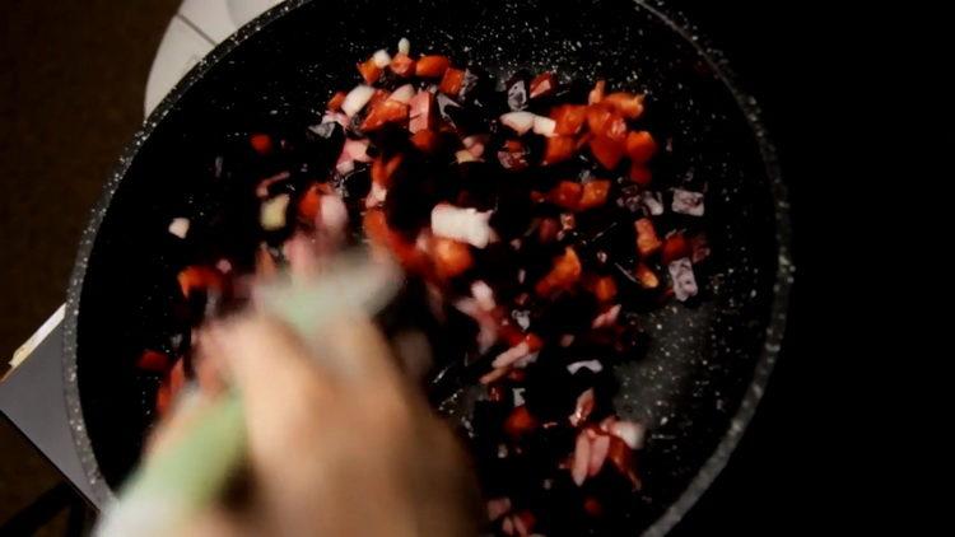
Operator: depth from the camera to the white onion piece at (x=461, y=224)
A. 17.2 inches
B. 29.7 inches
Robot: A
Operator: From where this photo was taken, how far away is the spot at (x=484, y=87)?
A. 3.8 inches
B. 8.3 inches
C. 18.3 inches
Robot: C
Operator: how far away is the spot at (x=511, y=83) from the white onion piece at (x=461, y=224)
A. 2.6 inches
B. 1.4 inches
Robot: A
